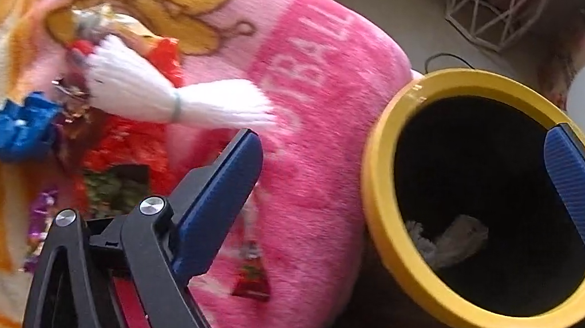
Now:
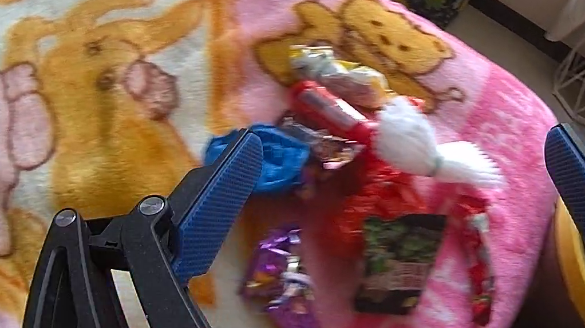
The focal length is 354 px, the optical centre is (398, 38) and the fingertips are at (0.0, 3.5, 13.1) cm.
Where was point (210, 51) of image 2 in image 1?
[13, 33]
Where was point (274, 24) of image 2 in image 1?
out of view
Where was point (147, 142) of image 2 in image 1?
out of view
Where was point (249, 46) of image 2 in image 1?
[41, 20]
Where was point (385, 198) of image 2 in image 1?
[114, 150]
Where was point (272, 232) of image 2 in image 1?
[40, 195]
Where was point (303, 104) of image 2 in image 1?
[71, 65]
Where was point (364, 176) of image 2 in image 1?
[105, 129]
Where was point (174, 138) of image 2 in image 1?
out of view
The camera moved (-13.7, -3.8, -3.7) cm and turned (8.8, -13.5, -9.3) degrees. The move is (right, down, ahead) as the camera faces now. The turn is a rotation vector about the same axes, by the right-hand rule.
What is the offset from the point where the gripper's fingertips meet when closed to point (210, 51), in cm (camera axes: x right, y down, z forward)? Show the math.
Match in image 1: (13, 33)
Lens distortion: too large to triangulate
Depth ≈ 29.4 cm
Right of the camera ≈ -17.5 cm
Down from the camera ≈ 1.2 cm
Offset = (right, down, depth) - fingertips = (-17.5, 1.2, 29.4) - (0.0, 3.5, 13.1) = (-17.5, -2.3, 16.3) cm
Would the fingertips close on that exact spot? no
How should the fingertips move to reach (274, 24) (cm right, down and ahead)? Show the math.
Match in image 1: out of view, so can't triangulate
Depth ≈ 35.2 cm
Right of the camera ≈ -12.9 cm
Down from the camera ≈ -1.4 cm
Offset = (right, down, depth) - fingertips = (-12.9, -1.4, 35.2) - (0.0, 3.5, 13.1) = (-12.9, -4.9, 22.1) cm
Would the fingertips close on that exact spot? no
